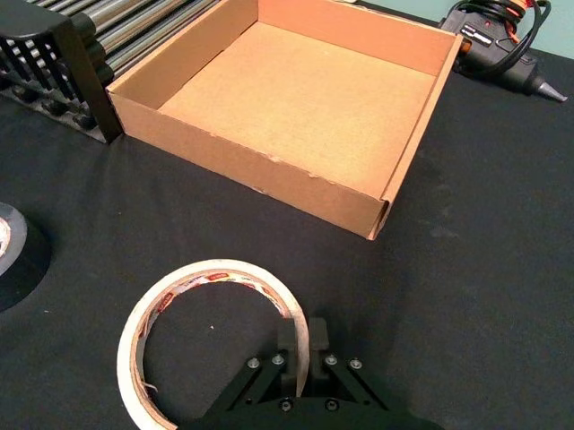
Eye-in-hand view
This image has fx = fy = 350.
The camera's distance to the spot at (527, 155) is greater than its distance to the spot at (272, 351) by 8.6 centimeters.
